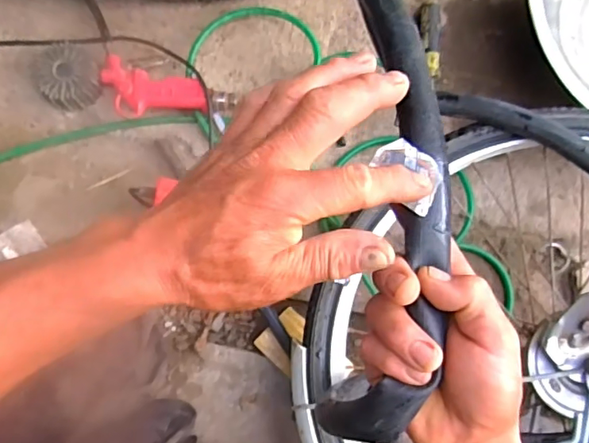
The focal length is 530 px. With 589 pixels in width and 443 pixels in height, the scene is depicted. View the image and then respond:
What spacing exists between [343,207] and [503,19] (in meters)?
0.59

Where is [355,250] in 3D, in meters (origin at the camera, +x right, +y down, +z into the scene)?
(0.031, 0.016, 0.271)

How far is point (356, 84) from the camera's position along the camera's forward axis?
0.29 metres

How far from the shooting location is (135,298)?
0.27 meters

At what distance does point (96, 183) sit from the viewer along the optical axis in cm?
66.3

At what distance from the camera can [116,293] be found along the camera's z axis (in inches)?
10.45

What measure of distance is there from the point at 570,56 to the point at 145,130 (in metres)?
0.56

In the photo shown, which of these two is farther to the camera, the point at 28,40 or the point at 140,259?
the point at 28,40

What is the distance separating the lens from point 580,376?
0.49m

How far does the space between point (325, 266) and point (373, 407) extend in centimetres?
9.2

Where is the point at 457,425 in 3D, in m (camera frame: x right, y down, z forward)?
(0.093, 0.116, 0.293)

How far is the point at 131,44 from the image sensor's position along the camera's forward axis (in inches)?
26.51

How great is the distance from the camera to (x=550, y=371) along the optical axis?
0.51 m

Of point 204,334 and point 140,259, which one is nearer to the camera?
point 140,259

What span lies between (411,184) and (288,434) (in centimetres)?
43.2

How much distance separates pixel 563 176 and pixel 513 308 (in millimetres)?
192

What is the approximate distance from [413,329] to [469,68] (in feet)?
1.77

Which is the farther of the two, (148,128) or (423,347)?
(148,128)

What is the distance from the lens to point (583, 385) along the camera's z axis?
1.598ft

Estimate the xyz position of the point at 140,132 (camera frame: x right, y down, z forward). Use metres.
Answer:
(-0.185, -0.105, 0.667)

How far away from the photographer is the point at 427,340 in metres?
0.28
